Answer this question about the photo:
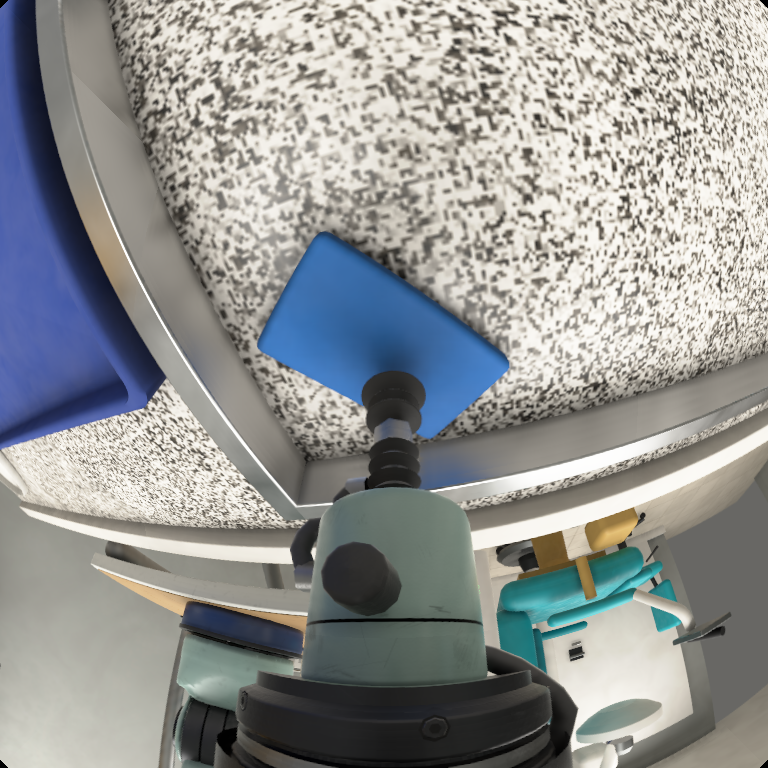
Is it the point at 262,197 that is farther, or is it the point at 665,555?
the point at 665,555

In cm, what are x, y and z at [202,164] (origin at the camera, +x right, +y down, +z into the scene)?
(-7.1, -8.6, 9.2)

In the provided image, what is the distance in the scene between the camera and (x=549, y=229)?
0.355 feet

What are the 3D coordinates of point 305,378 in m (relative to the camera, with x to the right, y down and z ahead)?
(-0.039, -0.003, 0.157)

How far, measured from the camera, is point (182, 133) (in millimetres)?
83

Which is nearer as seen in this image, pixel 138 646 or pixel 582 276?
pixel 582 276

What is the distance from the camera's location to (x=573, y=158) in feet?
0.291

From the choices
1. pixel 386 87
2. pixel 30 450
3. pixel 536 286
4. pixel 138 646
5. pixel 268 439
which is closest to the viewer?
pixel 386 87

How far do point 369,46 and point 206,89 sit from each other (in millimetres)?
63

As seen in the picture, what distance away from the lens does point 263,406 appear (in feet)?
0.532

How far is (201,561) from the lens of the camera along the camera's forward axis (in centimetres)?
121.5

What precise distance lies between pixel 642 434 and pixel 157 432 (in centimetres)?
30.8

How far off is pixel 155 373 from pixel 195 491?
0.149 m

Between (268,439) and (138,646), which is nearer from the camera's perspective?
(268,439)

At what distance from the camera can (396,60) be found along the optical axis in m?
0.071

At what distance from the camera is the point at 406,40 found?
66 millimetres

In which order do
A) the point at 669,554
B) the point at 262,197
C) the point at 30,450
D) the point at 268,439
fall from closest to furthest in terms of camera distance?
the point at 262,197 < the point at 268,439 < the point at 30,450 < the point at 669,554

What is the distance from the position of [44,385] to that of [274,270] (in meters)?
0.230

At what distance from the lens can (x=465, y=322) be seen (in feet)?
0.448

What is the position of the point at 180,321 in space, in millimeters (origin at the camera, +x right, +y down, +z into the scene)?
(-80, -25, 109)

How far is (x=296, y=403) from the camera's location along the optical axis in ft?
0.548

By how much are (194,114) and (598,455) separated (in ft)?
0.801

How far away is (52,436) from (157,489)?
147mm
